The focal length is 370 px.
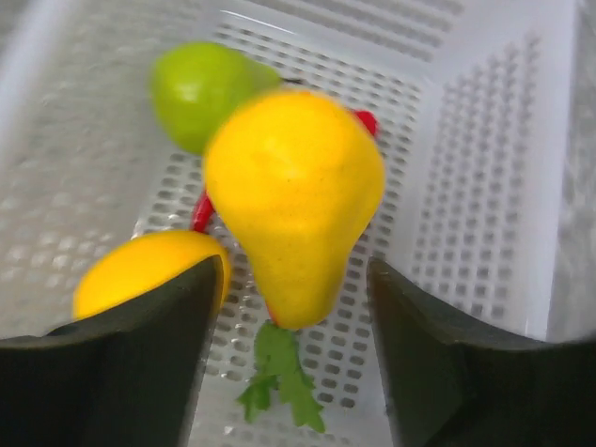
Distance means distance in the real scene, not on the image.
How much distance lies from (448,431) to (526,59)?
23.3 centimetres

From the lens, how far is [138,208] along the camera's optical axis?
26.0 cm

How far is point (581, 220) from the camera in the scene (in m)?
0.298

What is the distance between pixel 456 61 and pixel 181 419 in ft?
0.966

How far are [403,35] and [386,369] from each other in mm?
257

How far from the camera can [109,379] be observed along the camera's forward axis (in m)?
0.069

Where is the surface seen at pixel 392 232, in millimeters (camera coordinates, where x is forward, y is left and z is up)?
(276, -71, -7)

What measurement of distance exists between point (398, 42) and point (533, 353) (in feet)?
0.969

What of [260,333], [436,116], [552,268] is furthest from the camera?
[436,116]

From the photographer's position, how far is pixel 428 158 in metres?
0.282

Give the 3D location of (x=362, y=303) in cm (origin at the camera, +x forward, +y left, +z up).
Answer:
(26.6, -4.7, -5.8)

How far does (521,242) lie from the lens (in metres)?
0.181

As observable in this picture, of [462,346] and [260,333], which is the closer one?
[462,346]

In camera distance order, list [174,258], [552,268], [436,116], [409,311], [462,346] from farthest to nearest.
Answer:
1. [436,116]
2. [174,258]
3. [552,268]
4. [409,311]
5. [462,346]

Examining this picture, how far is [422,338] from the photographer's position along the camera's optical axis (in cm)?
8.1

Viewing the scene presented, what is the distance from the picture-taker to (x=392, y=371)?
0.359 feet

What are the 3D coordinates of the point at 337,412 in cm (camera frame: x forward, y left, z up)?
(25.1, -2.7, -12.9)

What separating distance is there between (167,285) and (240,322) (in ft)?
0.501

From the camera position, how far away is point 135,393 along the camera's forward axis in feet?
0.259

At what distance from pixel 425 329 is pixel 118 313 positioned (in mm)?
71

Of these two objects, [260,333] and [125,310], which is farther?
[260,333]

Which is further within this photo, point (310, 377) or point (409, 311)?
point (310, 377)

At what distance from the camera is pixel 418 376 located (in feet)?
0.273
